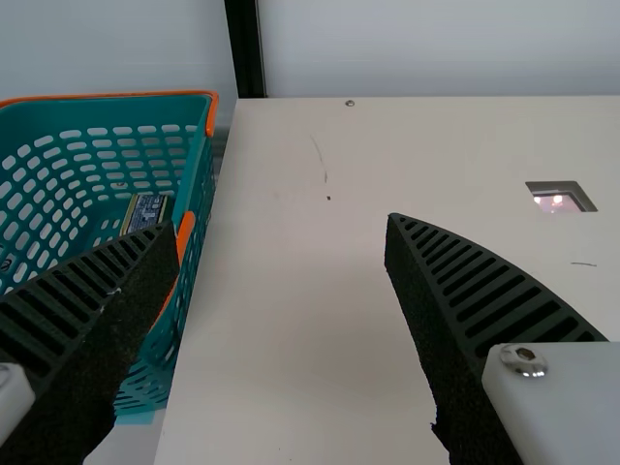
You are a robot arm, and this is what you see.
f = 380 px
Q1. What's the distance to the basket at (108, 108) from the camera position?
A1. That's 47.9 cm.

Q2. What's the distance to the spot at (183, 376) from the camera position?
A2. That's 29.1 cm.

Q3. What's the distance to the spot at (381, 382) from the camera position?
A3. That's 28.8 cm.

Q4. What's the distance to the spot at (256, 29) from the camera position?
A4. That's 50.4 cm.

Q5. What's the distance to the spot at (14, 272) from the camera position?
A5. That's 38.4 cm.

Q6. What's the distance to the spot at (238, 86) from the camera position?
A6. That's 55.7 cm.

